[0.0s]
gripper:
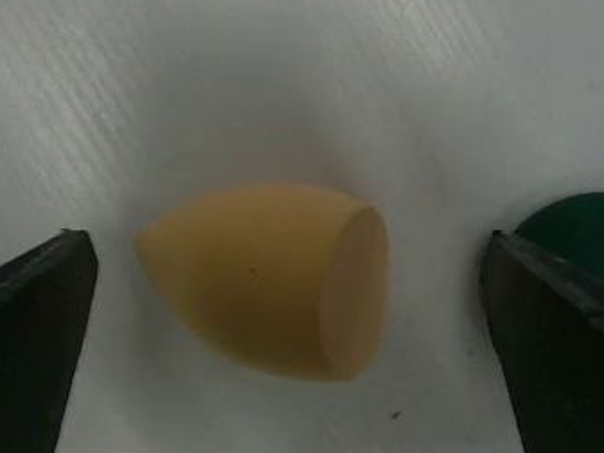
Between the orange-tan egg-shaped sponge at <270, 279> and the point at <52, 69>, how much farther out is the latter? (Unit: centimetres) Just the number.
2.2
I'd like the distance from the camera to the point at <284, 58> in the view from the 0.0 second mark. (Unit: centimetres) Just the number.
15.5
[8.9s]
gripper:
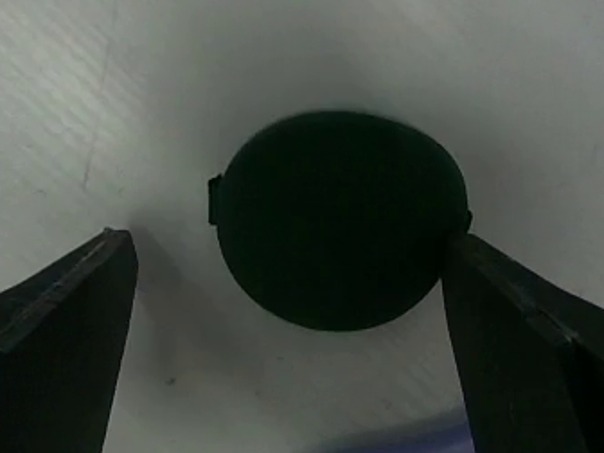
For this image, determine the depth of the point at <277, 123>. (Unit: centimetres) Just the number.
14.5
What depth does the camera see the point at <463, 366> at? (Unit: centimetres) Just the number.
13.3
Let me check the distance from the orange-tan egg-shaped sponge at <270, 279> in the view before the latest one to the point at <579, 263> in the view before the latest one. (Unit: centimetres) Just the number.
7.9
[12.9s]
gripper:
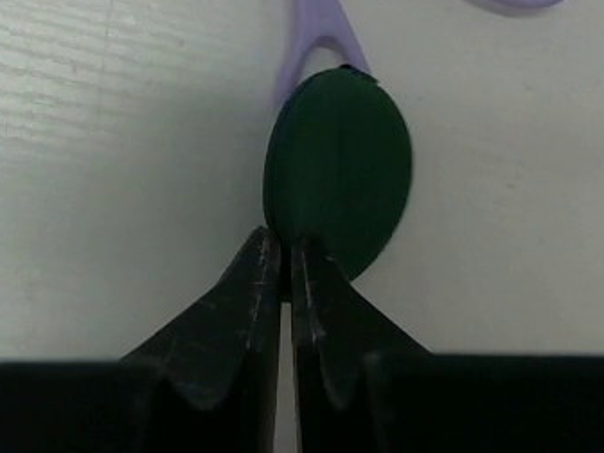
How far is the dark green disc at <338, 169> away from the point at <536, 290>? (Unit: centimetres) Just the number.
6.6
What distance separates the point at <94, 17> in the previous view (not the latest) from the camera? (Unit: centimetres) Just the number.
13.9
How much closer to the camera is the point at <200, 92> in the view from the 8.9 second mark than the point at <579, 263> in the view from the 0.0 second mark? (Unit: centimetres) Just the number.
2.4
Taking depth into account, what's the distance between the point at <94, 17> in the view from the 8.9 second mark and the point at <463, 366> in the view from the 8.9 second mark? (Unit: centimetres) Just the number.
9.8
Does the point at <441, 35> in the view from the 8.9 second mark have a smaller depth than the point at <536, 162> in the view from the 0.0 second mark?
yes
